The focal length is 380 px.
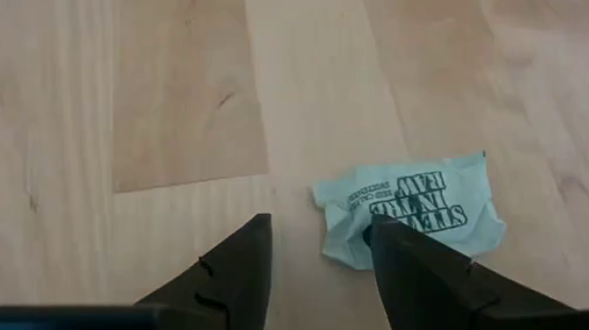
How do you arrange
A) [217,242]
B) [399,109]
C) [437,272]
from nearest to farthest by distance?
[437,272]
[217,242]
[399,109]

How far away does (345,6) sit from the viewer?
5.57 inches

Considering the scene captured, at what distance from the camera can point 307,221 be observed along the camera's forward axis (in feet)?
0.369

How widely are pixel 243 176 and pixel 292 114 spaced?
0.026 meters

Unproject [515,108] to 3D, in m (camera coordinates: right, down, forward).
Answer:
(0.079, -0.020, 0.136)

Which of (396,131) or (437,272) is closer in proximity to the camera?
(437,272)

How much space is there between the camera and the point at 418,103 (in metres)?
0.131

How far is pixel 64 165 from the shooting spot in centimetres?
10.8

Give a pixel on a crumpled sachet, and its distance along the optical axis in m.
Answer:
[346,238], 0.111 m

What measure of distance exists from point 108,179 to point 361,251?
0.252 feet

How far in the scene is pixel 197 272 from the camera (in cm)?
6.9

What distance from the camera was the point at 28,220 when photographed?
10.2 centimetres

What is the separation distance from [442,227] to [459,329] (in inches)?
2.17

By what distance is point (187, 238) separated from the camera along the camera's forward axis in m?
0.106

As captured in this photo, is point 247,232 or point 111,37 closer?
point 247,232

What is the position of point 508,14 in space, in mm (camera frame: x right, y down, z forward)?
(85, -60, 151)

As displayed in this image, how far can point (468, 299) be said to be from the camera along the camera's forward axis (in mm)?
62

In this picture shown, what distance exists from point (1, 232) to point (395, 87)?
0.420 ft
